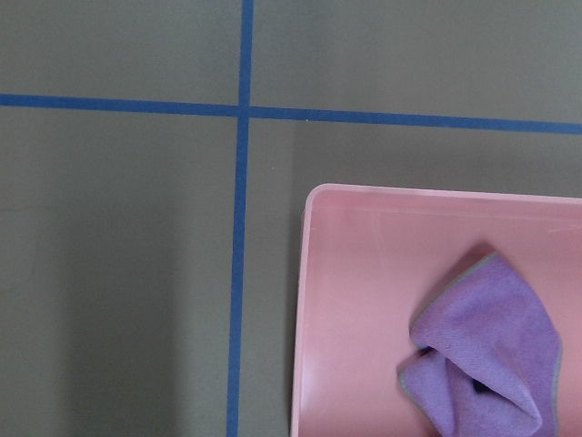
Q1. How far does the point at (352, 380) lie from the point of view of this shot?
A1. Roughly 37.5 cm from the viewpoint.

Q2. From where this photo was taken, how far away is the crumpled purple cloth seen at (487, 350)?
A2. Approximately 32.2 cm.

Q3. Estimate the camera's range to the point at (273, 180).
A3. Looks like 37.3 cm.

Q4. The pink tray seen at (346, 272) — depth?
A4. It's 37.5 cm away.

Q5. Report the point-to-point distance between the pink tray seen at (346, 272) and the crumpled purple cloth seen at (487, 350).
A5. Just about 12.7 cm.

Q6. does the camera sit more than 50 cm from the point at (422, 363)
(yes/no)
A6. no

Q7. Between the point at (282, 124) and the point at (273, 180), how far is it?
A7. roughly 5.1 cm

